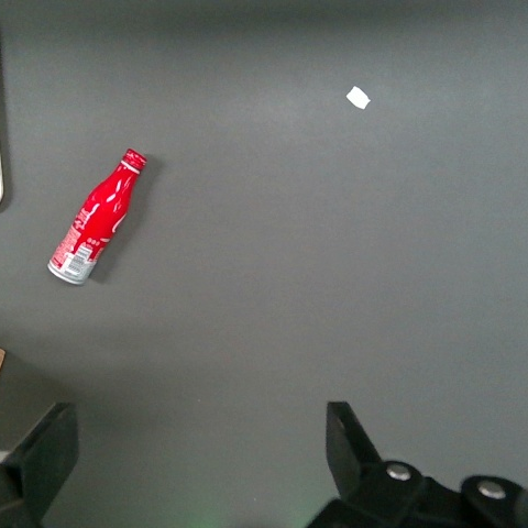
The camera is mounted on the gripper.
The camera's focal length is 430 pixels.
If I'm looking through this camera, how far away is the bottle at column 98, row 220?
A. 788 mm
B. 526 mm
B

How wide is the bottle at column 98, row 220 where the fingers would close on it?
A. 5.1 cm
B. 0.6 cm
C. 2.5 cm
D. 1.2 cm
A

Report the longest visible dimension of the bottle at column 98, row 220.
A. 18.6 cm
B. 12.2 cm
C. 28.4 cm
A

